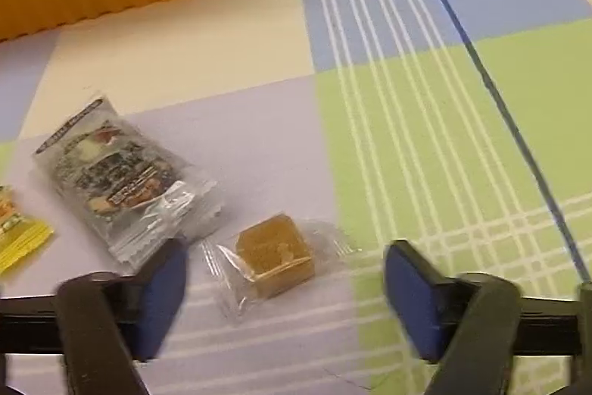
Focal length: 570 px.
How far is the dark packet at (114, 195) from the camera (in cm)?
20.5
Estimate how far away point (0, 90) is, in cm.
29.1
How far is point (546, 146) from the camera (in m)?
0.20
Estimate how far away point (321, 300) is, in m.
0.17
